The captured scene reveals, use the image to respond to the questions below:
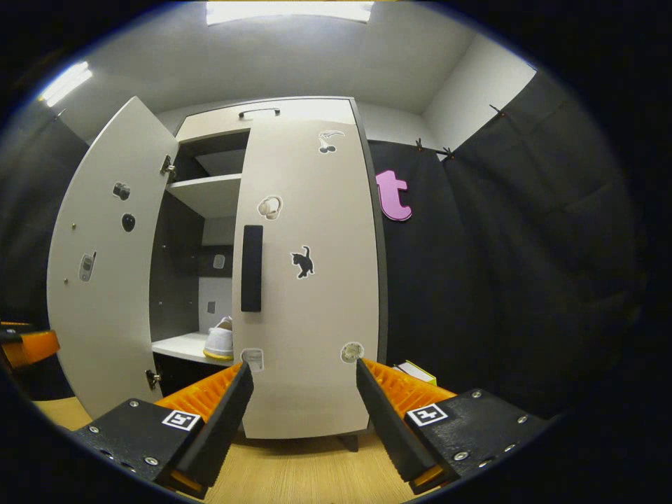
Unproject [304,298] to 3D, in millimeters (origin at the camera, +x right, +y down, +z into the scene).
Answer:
(-54, 94, 388)

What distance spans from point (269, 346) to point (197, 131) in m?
0.659

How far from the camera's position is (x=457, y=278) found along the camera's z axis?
2.994 ft

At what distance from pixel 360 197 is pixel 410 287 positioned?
0.581 m

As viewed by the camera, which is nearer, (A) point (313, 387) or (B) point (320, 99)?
(A) point (313, 387)

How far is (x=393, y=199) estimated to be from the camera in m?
0.964

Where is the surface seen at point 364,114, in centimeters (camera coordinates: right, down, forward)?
(32.3, -143.1, 170.2)

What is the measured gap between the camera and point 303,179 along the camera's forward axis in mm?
445

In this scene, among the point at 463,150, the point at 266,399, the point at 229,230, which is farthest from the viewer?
the point at 463,150

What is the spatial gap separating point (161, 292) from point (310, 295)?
40.3 centimetres

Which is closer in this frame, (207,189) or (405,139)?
(207,189)

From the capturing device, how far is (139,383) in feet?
0.865

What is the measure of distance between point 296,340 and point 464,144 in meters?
1.327

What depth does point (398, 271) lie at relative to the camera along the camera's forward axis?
893 millimetres

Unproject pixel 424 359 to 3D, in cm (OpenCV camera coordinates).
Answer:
(40.0, 50.9, 80.8)

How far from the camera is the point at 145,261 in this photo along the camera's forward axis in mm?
374

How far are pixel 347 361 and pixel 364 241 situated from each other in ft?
0.857

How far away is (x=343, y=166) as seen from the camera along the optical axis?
1.525ft

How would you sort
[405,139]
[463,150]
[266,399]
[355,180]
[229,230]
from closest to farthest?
[266,399], [355,180], [229,230], [463,150], [405,139]

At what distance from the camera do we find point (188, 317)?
56.5cm

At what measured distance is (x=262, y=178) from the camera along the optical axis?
0.434 metres

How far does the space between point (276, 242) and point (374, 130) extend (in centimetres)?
175.8

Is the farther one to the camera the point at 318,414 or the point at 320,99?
the point at 320,99
